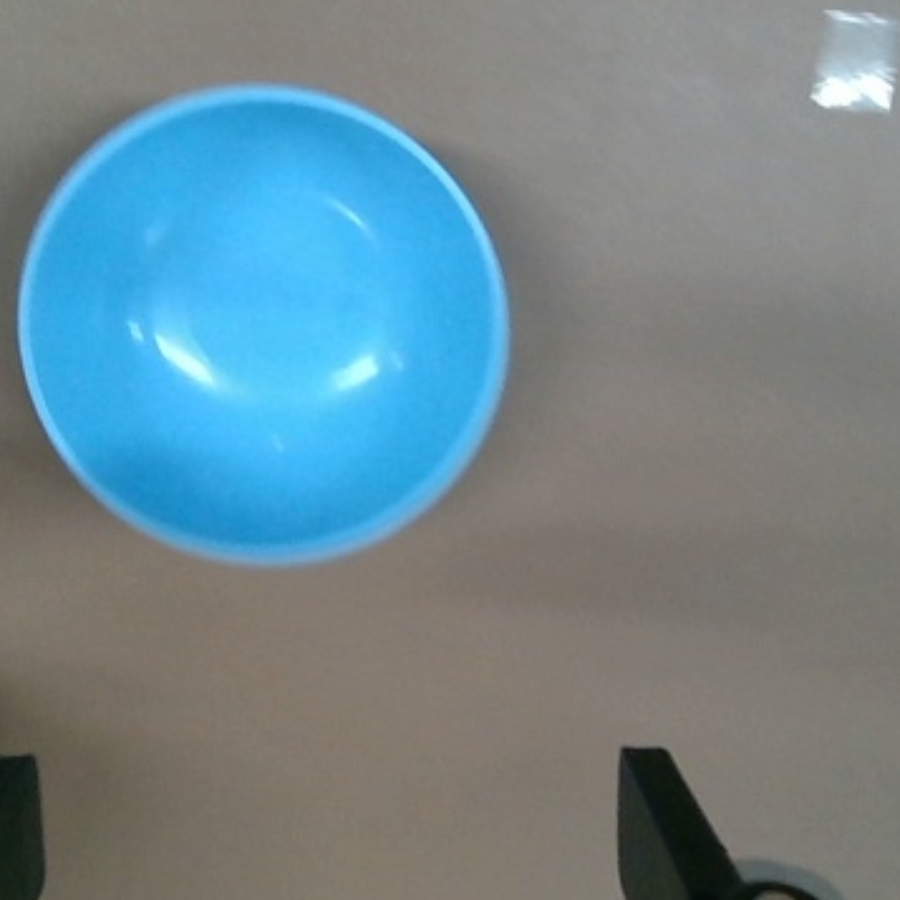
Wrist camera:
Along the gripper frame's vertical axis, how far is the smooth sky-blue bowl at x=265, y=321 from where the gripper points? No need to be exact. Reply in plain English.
In the end effector frame, the vertical misalignment between the approach axis and the smooth sky-blue bowl at x=265, y=321 is 7cm up.
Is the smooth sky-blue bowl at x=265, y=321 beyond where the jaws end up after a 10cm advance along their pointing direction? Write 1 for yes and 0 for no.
1
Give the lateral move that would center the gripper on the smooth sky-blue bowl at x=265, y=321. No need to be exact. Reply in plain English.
For the fingers to line up with the smooth sky-blue bowl at x=265, y=321, the hand should shift 3cm to the left.
